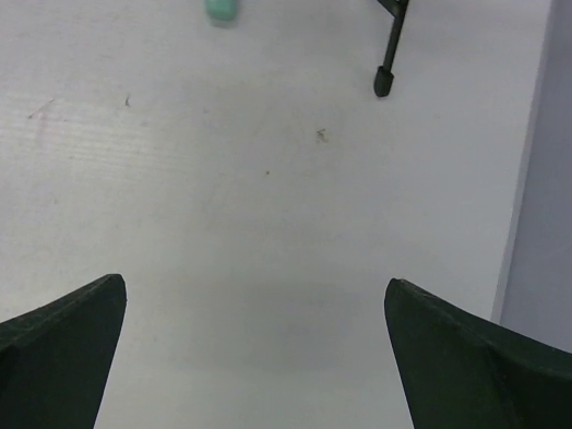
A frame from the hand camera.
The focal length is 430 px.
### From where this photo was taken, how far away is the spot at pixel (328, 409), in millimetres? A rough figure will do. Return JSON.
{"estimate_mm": 351}

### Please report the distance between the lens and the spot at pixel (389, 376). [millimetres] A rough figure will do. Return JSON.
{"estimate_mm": 363}

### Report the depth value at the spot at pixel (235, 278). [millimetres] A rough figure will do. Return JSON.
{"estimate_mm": 326}

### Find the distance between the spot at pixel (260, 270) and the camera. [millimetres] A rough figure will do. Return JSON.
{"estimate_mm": 330}

